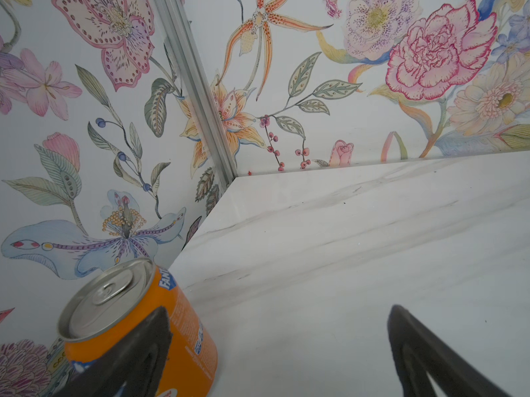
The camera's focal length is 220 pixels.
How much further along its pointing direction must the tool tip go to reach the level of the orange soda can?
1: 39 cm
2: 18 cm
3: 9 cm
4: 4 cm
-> 4: 4 cm
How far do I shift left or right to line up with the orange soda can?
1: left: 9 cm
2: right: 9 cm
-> 1: left: 9 cm
